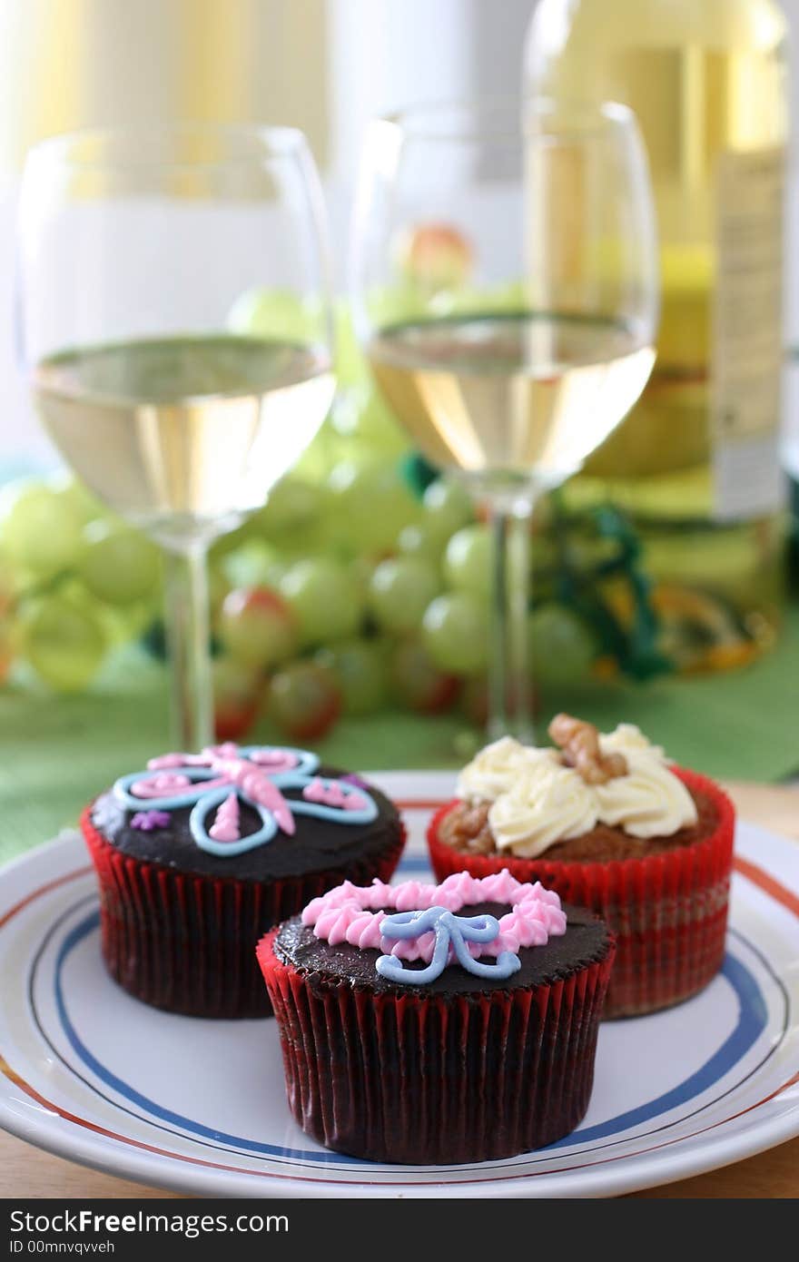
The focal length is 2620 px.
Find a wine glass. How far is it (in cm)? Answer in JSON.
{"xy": [508, 310], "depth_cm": 70.3}
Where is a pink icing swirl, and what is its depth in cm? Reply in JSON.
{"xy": [453, 895], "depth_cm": 50.0}
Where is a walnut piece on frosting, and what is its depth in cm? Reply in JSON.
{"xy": [586, 750], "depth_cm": 55.7}
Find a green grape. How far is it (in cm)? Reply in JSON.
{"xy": [62, 643], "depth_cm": 75.4}
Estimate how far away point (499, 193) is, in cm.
68.5
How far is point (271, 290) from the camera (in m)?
0.65
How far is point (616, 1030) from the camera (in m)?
0.53
